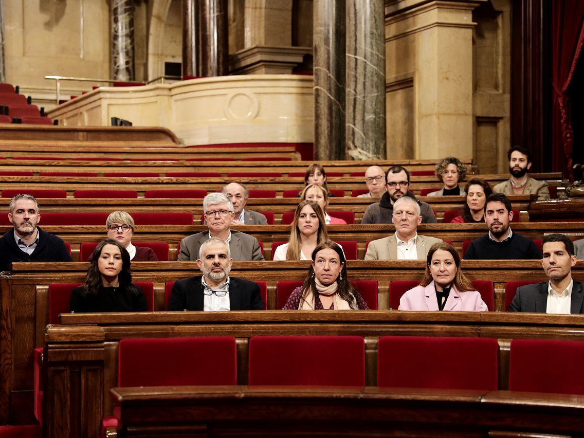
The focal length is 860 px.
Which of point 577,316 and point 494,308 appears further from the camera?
point 494,308

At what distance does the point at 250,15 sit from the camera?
1247 centimetres

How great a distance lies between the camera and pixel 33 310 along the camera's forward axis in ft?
10.1

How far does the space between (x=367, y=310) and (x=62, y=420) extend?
90 centimetres

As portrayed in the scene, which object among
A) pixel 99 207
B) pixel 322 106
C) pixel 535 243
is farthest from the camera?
pixel 322 106

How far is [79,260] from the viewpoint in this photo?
13.1ft

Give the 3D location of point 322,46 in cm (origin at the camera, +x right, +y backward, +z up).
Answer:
(32, -910, 182)

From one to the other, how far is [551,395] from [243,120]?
8362 mm

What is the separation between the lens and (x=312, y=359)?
2397mm

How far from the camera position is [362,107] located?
8599 mm

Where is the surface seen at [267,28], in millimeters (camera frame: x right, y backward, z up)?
(-358, -12396, 2735)

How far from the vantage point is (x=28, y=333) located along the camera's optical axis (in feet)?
10.0

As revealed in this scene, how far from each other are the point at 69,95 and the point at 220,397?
1341 centimetres

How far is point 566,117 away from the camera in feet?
27.0

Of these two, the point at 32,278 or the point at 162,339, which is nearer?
the point at 162,339

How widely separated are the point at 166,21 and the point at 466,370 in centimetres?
1383

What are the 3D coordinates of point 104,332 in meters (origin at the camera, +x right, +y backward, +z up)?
(-0.52, -2.41, -0.32)

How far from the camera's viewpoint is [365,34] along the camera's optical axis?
854 centimetres

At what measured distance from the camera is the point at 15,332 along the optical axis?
3.04 metres

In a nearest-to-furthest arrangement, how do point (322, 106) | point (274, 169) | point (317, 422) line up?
point (317, 422) → point (274, 169) → point (322, 106)

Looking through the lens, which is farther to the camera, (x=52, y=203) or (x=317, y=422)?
(x=52, y=203)

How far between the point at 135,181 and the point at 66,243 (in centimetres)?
195

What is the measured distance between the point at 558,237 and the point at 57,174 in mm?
4325
